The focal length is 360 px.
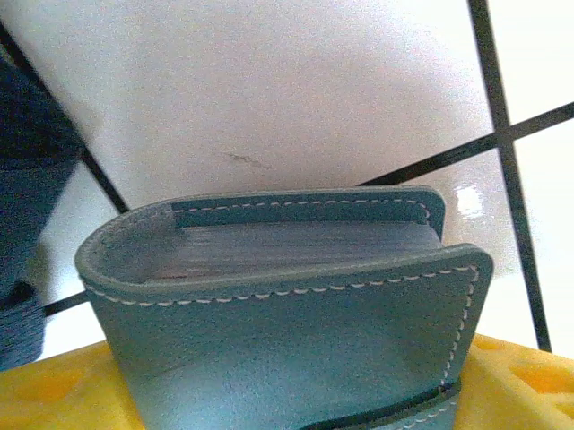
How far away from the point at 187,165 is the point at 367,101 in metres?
0.048

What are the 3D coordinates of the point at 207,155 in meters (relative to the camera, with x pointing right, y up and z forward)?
(-0.021, 0.017, 0.092)

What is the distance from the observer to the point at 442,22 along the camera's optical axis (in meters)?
0.077

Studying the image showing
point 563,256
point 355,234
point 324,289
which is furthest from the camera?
point 563,256

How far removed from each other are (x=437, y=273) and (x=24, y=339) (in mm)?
129

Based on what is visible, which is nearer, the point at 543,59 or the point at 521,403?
the point at 521,403

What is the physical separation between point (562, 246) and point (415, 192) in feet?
0.179

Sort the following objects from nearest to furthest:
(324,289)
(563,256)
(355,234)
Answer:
(324,289) → (355,234) → (563,256)

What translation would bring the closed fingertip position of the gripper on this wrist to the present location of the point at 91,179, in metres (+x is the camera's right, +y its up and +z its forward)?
(-0.056, 0.045, 0.004)

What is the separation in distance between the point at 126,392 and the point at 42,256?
0.059 m

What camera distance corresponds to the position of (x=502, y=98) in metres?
0.083

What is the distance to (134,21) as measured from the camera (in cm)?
8.0

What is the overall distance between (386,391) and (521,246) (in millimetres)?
62

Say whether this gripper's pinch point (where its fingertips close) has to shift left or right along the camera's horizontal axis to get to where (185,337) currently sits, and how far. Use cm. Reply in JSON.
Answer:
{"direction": "left", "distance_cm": 1.8}

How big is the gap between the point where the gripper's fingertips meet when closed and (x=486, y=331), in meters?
0.065

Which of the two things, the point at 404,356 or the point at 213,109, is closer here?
the point at 404,356

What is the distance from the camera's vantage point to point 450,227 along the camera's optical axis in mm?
97

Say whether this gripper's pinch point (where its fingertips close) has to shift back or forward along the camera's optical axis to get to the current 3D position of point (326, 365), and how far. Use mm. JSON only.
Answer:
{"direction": "back", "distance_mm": 30}

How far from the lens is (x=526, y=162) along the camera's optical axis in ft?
0.292

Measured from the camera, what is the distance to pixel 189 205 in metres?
0.078

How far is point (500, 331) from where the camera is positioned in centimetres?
11.2

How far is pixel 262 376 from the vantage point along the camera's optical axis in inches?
2.49

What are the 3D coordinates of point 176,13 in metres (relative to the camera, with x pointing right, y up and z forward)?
(-0.025, 0.046, 0.079)

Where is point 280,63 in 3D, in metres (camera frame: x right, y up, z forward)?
(-0.001, 0.036, 0.082)

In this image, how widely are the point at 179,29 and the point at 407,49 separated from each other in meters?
0.052

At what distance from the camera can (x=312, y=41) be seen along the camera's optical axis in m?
0.080

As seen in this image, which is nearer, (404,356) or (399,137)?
(404,356)
